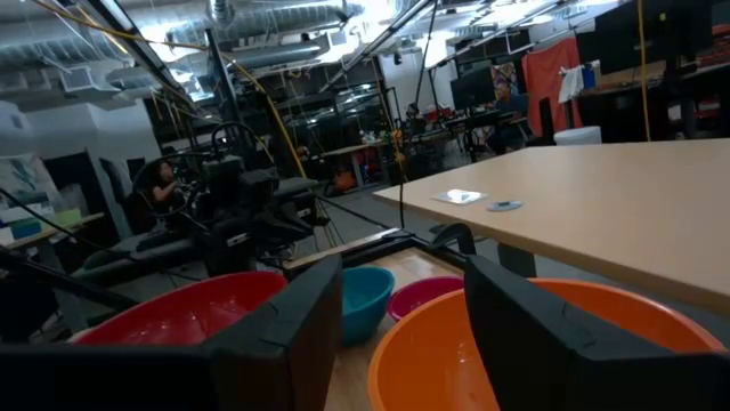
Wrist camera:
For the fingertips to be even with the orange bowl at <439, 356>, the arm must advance 18 cm.
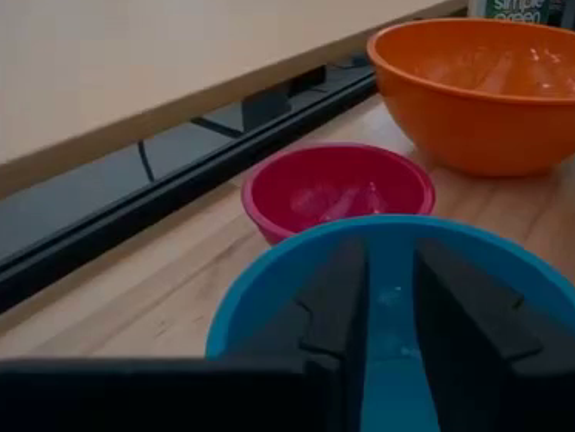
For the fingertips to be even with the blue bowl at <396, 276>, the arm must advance 13 cm.
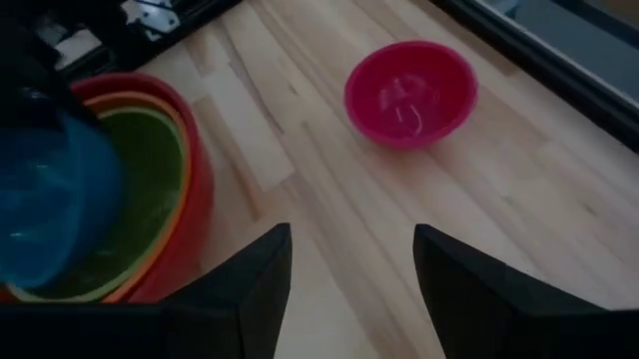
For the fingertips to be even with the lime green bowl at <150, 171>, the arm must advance 19 cm.
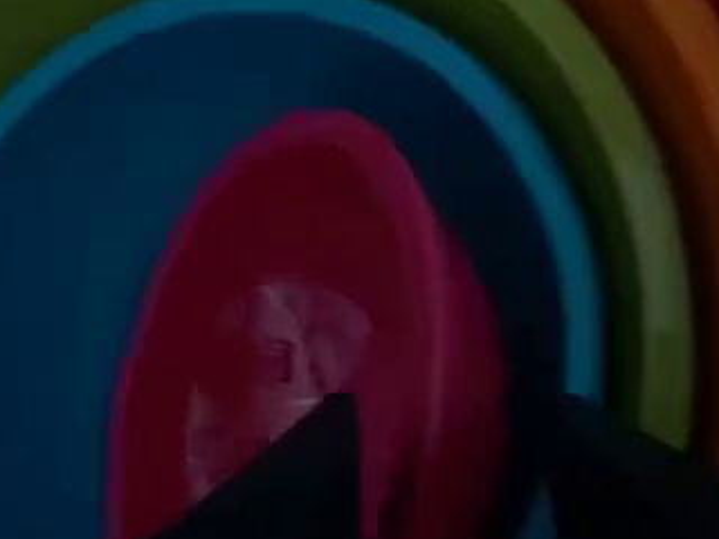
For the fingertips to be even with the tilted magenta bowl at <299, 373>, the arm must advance 3 cm.
